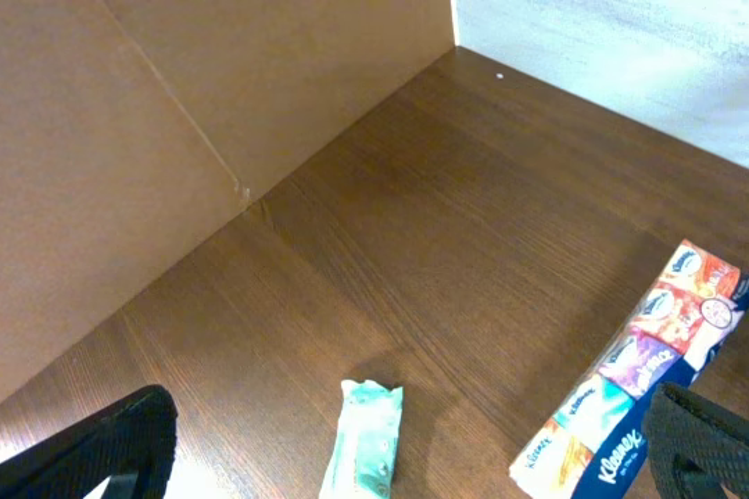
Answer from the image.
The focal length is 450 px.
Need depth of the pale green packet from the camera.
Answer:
381 mm
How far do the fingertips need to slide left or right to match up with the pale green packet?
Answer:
Left: 54 mm
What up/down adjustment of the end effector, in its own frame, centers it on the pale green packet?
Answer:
Down: 253 mm
